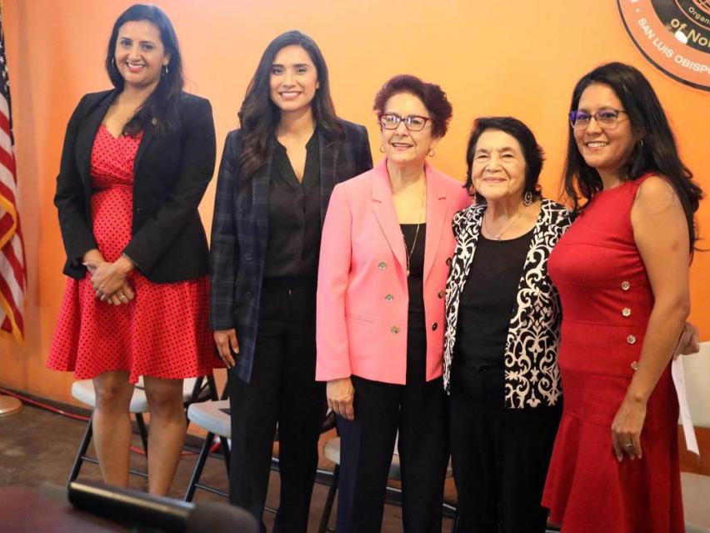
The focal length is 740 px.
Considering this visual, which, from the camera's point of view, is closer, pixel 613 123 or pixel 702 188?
pixel 613 123

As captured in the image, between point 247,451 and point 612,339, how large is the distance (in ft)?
4.15

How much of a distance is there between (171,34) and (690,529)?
235cm

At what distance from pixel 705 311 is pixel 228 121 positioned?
7.96ft

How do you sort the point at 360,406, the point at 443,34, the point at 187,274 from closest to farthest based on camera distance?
1. the point at 360,406
2. the point at 187,274
3. the point at 443,34

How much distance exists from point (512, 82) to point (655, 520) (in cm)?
182

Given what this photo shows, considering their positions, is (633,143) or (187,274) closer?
(633,143)

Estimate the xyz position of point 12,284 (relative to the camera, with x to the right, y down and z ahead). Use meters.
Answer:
(-2.08, 0.11, 4.49)

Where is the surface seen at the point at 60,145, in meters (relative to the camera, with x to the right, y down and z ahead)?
(-1.78, -0.73, 4.46)

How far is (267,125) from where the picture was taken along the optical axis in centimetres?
248

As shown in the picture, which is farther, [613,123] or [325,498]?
[325,498]

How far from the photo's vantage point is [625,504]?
1.89m

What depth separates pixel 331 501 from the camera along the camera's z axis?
287 cm

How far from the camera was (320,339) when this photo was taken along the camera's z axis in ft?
7.59

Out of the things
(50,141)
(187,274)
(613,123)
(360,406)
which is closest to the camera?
(613,123)

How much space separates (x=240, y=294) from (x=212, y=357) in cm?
41

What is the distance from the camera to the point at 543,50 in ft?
9.72

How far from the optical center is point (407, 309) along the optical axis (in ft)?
7.36

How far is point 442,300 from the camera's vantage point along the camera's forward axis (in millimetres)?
2261

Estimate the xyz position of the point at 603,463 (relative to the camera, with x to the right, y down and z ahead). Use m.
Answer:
(0.64, 0.51, 1.90)

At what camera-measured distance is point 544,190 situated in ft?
10.2

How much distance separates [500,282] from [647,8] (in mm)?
1376

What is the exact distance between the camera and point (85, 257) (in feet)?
8.68
